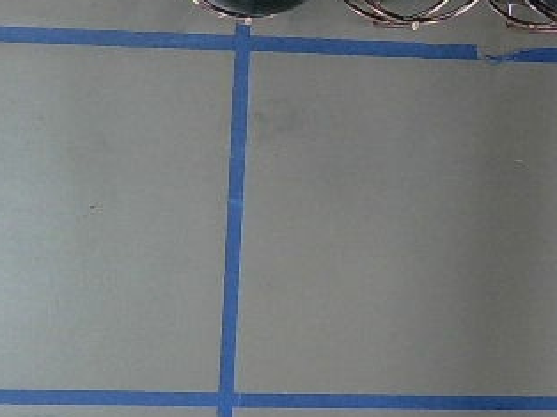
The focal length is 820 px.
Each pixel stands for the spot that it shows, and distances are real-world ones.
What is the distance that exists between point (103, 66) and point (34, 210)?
0.10 m

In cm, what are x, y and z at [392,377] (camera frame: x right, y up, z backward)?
(7.8, -11.4, -57.6)

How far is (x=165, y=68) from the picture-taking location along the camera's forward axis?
1.702 feet

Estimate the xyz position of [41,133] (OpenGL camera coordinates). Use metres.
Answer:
(-0.152, 0.048, -0.521)

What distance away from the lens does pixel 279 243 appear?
1.803ft

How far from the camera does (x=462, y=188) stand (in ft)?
1.81

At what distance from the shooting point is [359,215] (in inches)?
21.66

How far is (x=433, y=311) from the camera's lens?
56.9 centimetres

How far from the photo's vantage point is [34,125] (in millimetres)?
520

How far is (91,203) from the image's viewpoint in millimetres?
534

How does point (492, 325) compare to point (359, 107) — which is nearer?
point (359, 107)

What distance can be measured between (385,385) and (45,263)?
24.4cm

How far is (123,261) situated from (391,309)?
0.18 m

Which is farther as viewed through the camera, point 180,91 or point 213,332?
point 213,332

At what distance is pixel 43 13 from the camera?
50.5 cm

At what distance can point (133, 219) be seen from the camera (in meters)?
0.54

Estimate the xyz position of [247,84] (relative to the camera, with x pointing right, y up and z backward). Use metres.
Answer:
(-0.020, 0.080, -0.525)

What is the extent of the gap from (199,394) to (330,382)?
0.09 metres

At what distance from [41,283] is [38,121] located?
0.11m

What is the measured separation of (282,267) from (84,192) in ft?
0.46
